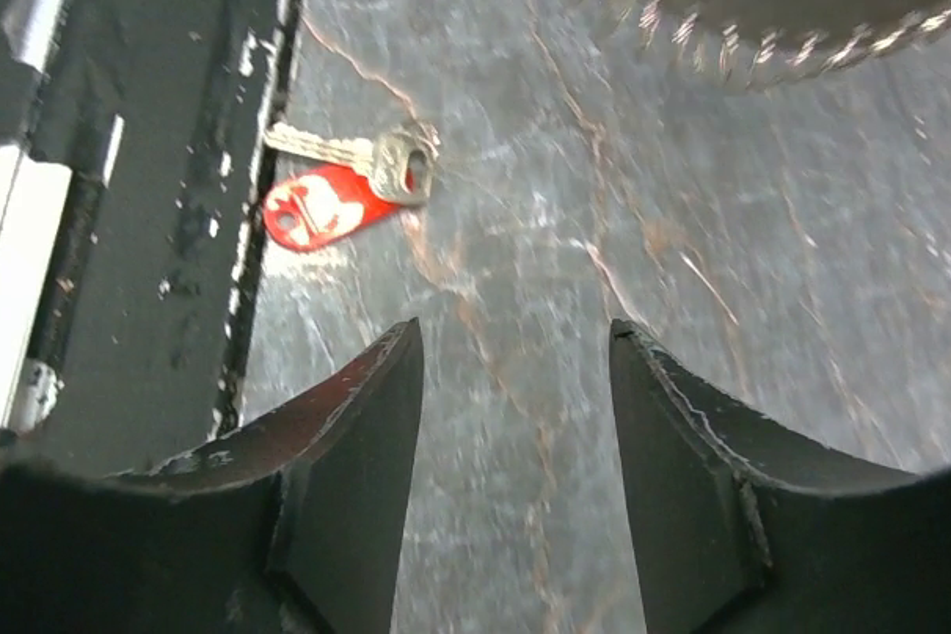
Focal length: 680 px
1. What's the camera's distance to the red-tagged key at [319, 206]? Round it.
The red-tagged key at [319, 206] lies at roughly 21 cm from the camera.
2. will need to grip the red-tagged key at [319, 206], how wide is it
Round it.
The physical width of the red-tagged key at [319, 206] comes out to 2 cm.
